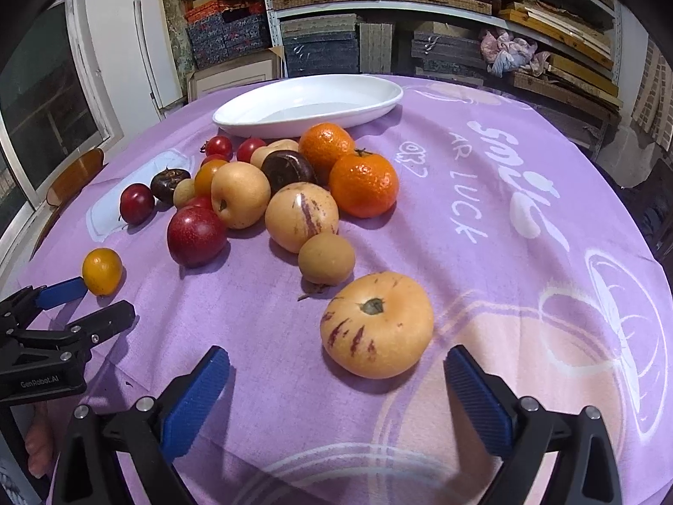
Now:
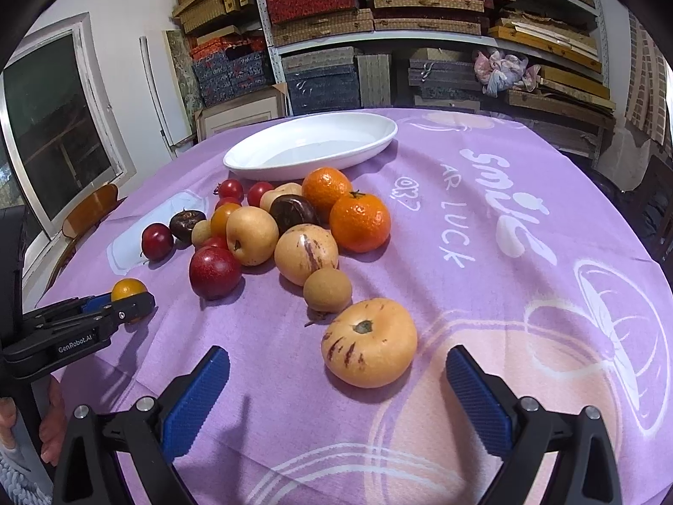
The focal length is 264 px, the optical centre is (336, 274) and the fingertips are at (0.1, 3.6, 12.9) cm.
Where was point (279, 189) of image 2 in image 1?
[273, 145]
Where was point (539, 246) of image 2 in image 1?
[553, 229]
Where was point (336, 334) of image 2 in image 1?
[339, 315]
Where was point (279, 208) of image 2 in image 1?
[272, 165]
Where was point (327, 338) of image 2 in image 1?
[329, 319]
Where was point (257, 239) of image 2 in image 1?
[246, 198]
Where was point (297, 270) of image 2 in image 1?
[291, 234]
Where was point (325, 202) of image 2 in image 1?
[324, 160]
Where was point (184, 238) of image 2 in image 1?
[166, 200]
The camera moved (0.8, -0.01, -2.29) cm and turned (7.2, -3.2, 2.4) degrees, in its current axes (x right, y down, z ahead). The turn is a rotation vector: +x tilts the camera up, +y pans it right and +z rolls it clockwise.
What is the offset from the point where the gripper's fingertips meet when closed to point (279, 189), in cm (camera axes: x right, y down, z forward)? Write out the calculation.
In image 1: (273, 145)
Lens distortion: too large to triangulate
Estimated depth ≈ 24.0 cm
Right of the camera ≈ -5.5 cm
Down from the camera ≈ -8.2 cm
Offset = (right, down, depth) - fingertips = (-5.5, -8.2, 24.0) - (0.1, 3.6, 12.9) = (-5.6, -11.8, 11.1) cm
Would closing now pinch that exact spot? no
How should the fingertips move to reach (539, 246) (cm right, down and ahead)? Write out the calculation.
In image 1: (553, 229)
Lens distortion: too large to triangulate
Estimated depth ≈ 16.5 cm
Right of the camera ≈ 16.3 cm
Down from the camera ≈ -2.3 cm
Offset = (right, down, depth) - fingertips = (16.3, -2.3, 16.5) - (0.1, 3.6, 12.9) = (16.2, -5.9, 3.6) cm
Would closing now pinch that exact spot? no
